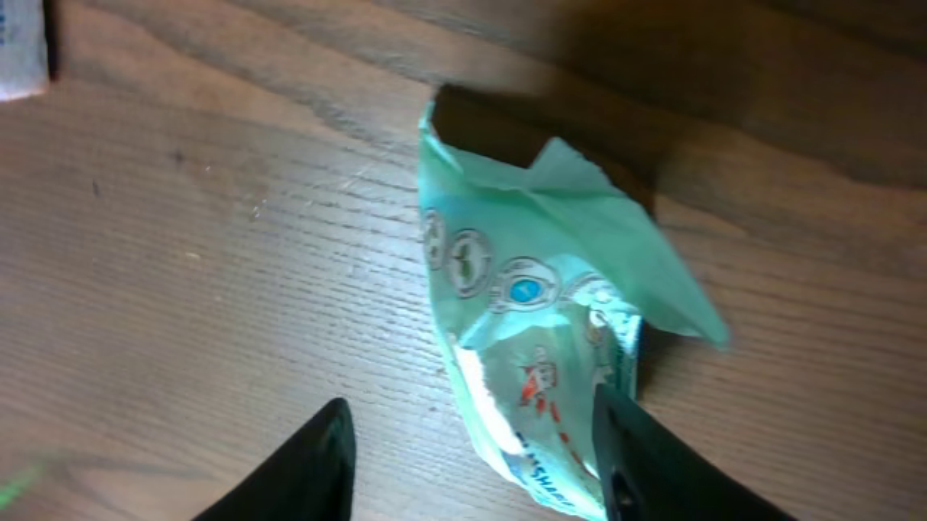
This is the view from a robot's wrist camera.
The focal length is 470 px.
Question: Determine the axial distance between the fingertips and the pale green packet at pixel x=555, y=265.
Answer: Close to 2.0 cm.

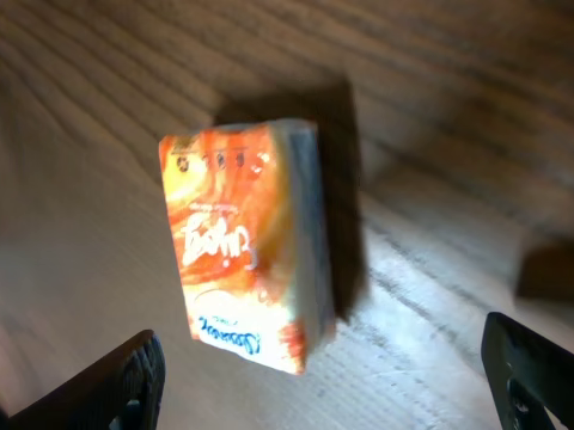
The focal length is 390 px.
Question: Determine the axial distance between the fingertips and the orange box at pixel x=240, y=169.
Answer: Close to 2.3 cm.

